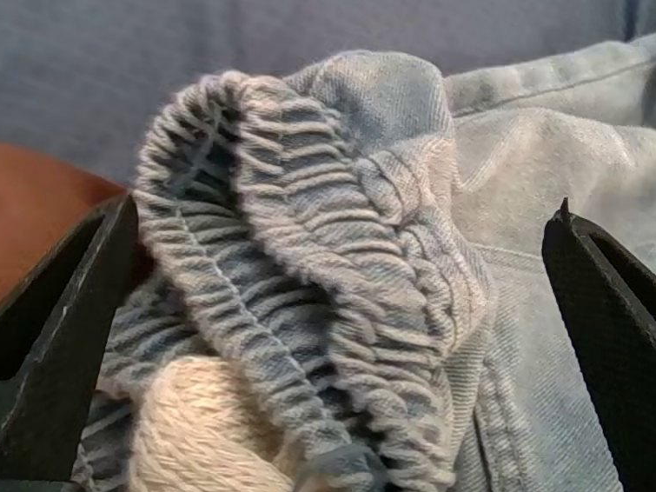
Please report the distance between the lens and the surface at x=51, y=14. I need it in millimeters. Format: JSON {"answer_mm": 167}
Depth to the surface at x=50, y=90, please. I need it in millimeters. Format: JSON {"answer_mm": 167}
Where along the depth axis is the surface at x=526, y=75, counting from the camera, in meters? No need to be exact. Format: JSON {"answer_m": 0.23}
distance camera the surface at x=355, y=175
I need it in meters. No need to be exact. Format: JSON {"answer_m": 0.13}
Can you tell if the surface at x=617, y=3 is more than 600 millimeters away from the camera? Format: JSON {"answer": false}
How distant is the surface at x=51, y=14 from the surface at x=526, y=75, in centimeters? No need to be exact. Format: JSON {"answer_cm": 18}
